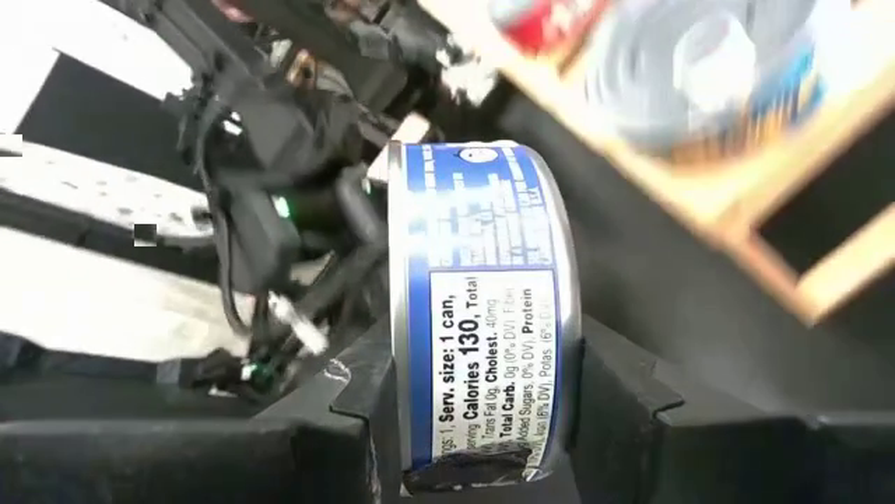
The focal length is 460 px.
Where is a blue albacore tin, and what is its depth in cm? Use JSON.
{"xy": [485, 305], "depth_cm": 8.2}
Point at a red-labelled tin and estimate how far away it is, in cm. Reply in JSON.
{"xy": [541, 23], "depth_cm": 25.1}
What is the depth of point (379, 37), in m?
0.505
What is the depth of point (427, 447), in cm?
8.6
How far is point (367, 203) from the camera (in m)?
0.334
